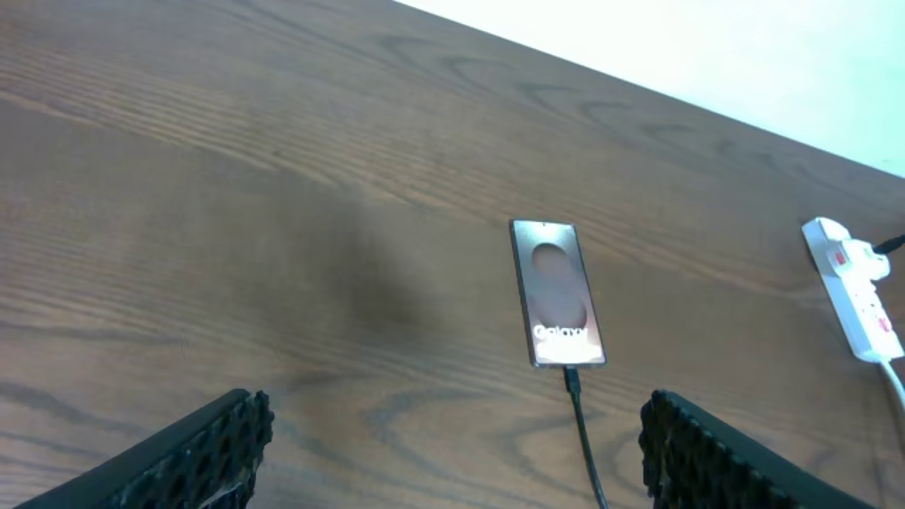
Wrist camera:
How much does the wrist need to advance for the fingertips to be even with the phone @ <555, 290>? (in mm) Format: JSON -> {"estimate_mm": 340}
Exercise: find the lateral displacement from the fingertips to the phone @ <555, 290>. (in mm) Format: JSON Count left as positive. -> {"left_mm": -101}
